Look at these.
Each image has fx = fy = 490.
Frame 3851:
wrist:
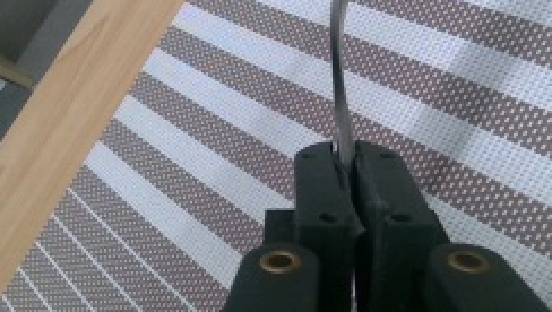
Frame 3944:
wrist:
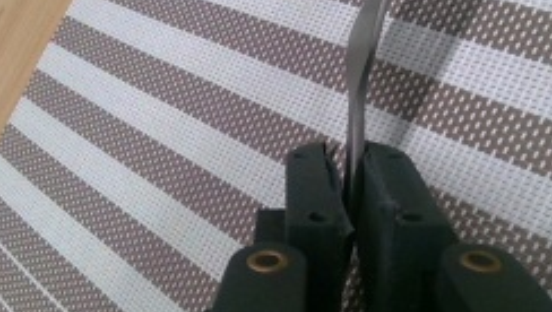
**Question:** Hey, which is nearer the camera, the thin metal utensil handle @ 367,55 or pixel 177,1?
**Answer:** The thin metal utensil handle @ 367,55 sits closer.

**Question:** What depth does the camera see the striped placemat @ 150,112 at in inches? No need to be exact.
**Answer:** Depth: 6 inches.

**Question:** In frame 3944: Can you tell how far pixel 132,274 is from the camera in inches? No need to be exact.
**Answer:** Close to 5 inches.

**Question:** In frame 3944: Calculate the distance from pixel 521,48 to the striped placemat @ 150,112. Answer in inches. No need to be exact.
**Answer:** Straight line: 4 inches.

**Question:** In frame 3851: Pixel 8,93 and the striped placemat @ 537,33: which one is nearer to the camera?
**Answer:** It looks like the striped placemat @ 537,33 is nearer.

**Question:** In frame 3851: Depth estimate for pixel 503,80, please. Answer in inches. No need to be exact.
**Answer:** Around 5 inches.

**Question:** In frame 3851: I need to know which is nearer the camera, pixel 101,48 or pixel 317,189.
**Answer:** Pixel 317,189 is nearer.

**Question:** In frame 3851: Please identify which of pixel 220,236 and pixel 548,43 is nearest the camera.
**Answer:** Pixel 548,43.

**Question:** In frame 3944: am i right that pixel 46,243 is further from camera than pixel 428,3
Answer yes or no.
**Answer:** yes

